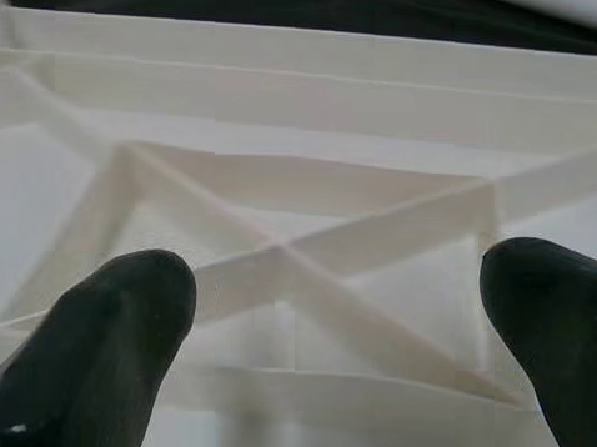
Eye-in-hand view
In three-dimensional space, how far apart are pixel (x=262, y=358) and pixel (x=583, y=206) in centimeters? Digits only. 16.4
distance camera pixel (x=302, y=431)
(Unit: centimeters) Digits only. 14.5
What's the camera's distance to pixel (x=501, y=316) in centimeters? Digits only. 9.4
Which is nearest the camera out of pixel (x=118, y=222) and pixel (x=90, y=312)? pixel (x=90, y=312)
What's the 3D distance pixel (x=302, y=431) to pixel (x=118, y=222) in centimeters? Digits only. 12.3
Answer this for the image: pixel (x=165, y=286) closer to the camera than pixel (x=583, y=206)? yes
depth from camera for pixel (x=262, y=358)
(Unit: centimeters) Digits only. 16.0
